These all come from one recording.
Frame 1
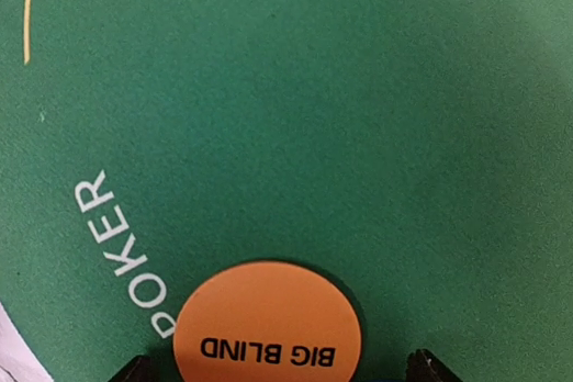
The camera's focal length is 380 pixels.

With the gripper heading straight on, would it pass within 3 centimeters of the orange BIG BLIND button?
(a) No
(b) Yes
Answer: b
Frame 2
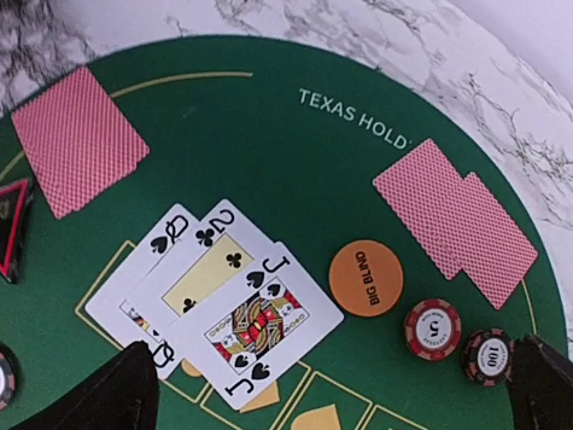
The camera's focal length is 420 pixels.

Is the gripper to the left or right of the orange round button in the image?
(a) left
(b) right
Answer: a
